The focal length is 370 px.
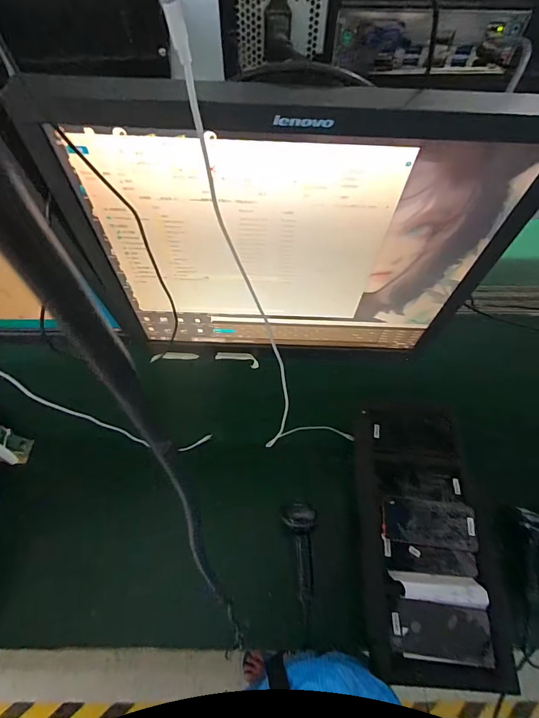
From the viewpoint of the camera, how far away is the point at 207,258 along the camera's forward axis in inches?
13.71

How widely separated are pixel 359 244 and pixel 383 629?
0.629 meters

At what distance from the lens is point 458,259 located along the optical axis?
13.55 inches

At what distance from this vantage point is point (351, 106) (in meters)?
0.227

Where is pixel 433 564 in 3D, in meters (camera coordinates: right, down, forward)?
(0.287, 0.362, 0.655)

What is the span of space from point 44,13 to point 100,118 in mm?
166

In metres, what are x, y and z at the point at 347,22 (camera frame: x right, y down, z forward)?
(0.065, -0.280, 0.311)

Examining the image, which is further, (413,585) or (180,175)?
(413,585)

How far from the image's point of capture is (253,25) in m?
0.311

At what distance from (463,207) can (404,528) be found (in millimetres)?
587

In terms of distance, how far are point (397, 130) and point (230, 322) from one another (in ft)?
0.867

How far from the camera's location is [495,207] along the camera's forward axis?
29.2 centimetres

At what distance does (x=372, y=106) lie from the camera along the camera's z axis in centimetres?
22.7

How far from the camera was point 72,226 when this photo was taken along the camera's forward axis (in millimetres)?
315

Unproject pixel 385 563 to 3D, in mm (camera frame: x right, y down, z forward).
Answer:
(201, 356, 649)

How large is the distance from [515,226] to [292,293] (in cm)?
20.1

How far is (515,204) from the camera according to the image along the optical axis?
11.30 inches

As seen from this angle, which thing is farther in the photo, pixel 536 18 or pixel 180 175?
pixel 536 18

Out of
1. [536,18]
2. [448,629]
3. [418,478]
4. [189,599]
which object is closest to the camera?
[536,18]

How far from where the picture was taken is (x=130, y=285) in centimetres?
38.7

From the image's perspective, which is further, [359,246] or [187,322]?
[187,322]

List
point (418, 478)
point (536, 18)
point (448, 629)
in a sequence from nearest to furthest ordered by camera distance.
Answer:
1. point (536, 18)
2. point (448, 629)
3. point (418, 478)

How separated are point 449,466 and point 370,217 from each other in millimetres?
617
